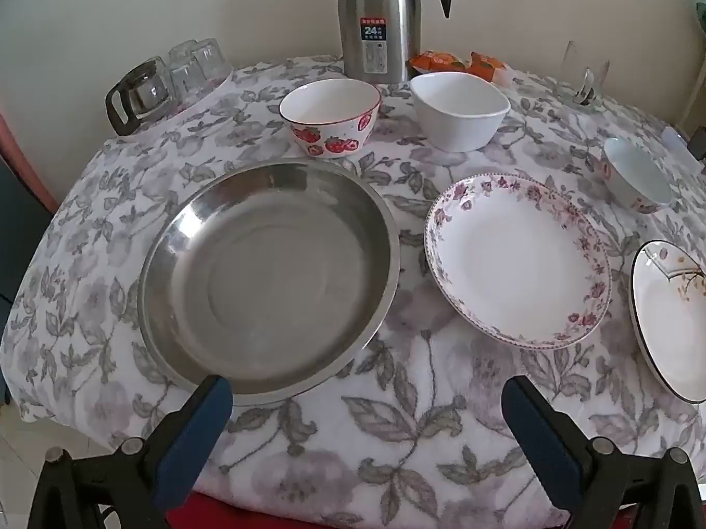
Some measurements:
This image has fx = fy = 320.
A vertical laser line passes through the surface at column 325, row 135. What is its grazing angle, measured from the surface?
11 degrees
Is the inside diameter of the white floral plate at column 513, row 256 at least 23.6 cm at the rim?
no
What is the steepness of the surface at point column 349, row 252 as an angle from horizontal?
1 degree
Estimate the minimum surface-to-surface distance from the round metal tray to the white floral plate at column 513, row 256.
2.6 cm
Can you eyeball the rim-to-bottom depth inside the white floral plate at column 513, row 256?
2.2 cm
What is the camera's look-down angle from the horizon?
58 degrees
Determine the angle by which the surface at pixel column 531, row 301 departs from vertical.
89 degrees
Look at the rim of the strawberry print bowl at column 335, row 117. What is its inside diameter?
10.7 cm
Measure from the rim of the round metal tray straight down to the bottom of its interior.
3.2 cm
